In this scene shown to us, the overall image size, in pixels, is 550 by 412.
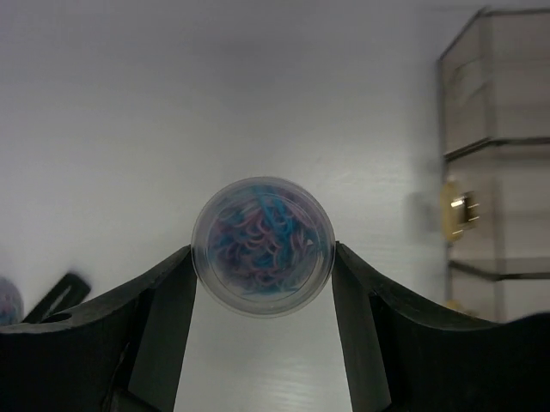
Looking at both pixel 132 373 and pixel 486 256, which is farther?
pixel 486 256

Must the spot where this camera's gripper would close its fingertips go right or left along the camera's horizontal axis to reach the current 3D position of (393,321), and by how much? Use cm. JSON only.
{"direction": "right", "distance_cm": 3.0}

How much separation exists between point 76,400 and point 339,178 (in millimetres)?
225

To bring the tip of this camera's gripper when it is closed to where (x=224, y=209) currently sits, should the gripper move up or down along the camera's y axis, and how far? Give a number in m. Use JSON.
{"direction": "up", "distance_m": 0.019}

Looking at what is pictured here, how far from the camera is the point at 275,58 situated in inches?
10.59

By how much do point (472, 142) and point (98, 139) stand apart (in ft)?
0.913

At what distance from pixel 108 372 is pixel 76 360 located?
0.014 metres

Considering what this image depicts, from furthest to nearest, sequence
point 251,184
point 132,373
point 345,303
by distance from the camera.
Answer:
point 251,184, point 345,303, point 132,373

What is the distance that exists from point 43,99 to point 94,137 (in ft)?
0.184

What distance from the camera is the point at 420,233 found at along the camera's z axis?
0.258 m

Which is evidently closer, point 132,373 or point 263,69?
point 132,373

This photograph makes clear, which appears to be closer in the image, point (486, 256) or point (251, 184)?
point (251, 184)

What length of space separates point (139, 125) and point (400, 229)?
0.725ft

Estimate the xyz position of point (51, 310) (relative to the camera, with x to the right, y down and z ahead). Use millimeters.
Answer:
(-173, 78, 258)

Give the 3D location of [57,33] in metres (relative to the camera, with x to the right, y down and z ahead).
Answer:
(-0.182, -0.146, 0.279)

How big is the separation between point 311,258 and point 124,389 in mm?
91

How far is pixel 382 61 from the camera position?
0.265 m

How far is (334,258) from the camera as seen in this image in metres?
0.141

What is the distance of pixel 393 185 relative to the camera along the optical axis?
0.855 feet

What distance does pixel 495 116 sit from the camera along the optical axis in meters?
0.257

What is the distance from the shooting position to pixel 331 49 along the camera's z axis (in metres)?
0.267

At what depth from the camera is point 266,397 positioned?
259 mm

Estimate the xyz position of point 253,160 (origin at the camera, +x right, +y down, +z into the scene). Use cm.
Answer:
(-1.8, -3.7, 26.7)

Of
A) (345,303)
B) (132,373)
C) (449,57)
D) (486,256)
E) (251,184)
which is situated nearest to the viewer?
(132,373)

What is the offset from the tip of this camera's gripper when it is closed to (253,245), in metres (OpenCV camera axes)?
(-0.005, -0.003, 0.001)

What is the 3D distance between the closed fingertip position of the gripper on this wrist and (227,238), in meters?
0.018

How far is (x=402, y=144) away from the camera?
10.29 inches
